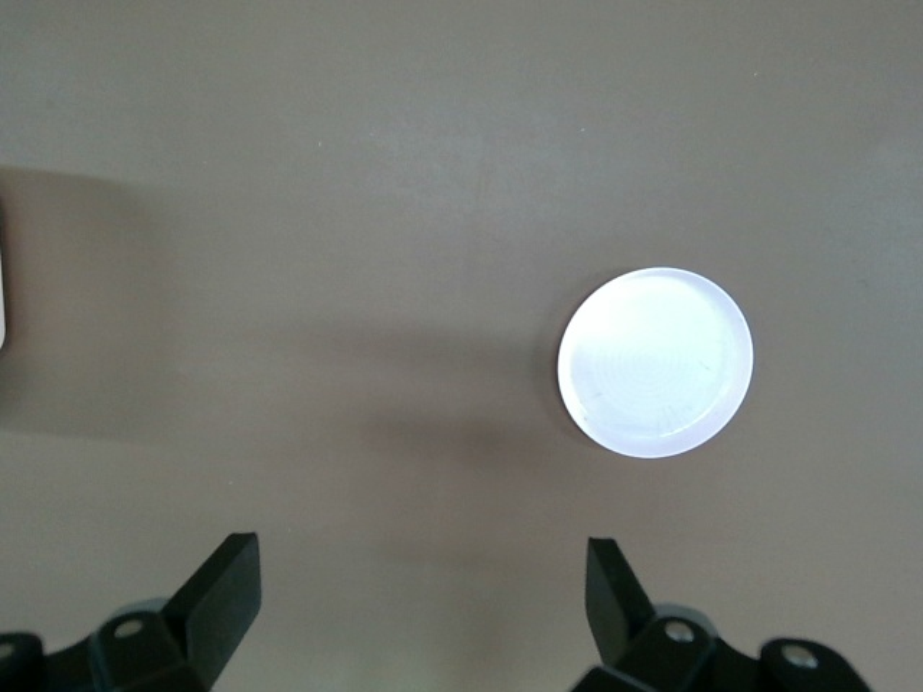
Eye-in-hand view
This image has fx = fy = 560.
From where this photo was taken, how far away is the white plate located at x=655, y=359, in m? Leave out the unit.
0.543
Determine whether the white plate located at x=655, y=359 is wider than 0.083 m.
Yes
